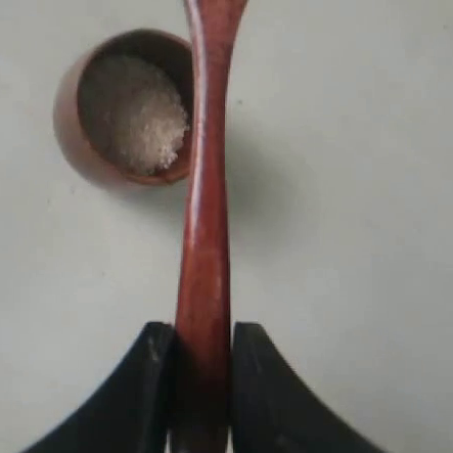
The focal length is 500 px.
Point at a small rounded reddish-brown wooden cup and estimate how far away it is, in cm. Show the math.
Position in the image: (160, 48)
Edge pixels: (123, 34), (123, 184)
Size in the image = 184 - 34 = 150 px
True size ~ 6.2 cm
Distance = focal length * true size / size in the image = 500 * 6.2 / 150 = 20.7 cm
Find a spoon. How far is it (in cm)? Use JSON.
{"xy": [200, 414], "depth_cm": 10.3}
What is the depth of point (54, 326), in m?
0.277
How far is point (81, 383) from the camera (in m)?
0.283
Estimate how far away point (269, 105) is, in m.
0.316
